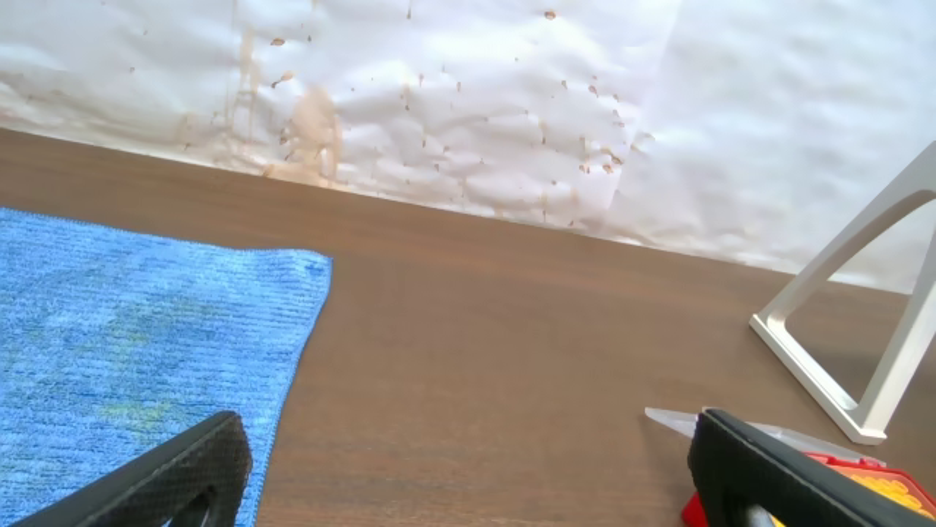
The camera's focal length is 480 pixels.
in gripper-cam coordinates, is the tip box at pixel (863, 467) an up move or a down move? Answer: I'd say down.
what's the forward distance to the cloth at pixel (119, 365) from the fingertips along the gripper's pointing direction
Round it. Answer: Estimated 15 cm.
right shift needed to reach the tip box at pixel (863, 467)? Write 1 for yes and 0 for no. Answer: 1
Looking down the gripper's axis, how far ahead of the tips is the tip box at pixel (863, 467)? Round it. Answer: Approx. 14 cm.
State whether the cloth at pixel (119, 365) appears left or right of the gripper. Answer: Looks like left.
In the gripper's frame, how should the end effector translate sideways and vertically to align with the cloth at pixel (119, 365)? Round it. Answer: Move the gripper 22 cm to the left and 11 cm down.
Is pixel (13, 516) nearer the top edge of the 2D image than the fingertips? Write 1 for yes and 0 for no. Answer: 0.
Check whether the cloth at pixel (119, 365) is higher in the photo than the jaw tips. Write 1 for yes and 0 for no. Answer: 1.
